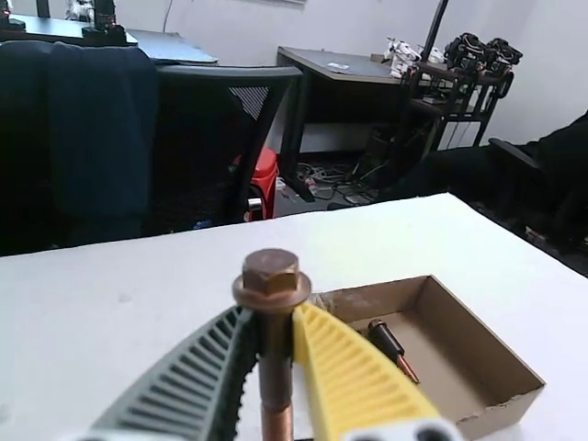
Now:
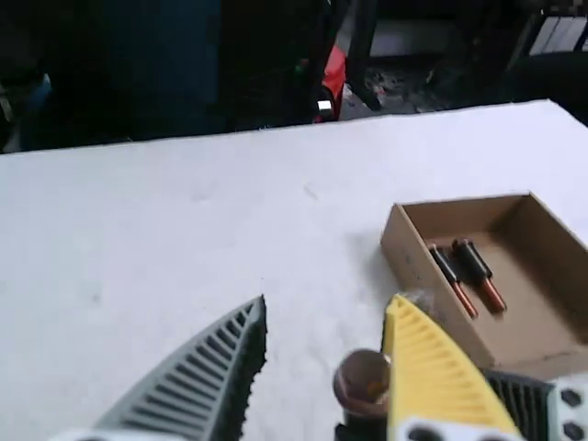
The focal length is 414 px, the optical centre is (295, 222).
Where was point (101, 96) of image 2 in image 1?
[29, 205]
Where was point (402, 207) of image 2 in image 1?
[319, 295]
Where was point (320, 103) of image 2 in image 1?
[250, 200]
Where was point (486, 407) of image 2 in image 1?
on the gripper
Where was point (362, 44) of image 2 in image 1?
[292, 144]
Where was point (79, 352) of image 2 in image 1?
out of view
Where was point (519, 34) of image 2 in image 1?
[427, 132]
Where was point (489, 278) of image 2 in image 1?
[401, 355]
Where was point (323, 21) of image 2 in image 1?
[247, 131]
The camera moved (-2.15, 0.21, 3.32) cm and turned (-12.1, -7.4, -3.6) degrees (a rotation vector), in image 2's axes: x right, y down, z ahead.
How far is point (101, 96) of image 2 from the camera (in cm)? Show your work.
In image 1: (29, 205)
Lens distortion: small
With the camera's turn undone = (29, 205) rotated by (12.1, 7.4, 3.6) degrees = (96, 105)
Shift in y = 105 - 96 = 9 px, too small to triangulate
Depth by eye: about 54.1 cm
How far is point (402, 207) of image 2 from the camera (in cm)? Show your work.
In image 1: (319, 295)
Lens distortion: small
With the camera's turn undone = (319, 295) rotated by (12.1, 7.4, 3.6) degrees = (371, 210)
Shift in x = 371 - 402 = -31 px
Pixels from centre = 371 - 295 = 76 px
Depth = (focal length * move right - pixels from centre * move ahead) / shift = (414 * (-2.15) - 76 * 3.32) / (-31) = (-890.1 - 252.32) / (-31) = -1142.42 / (-31) = 36.9 cm
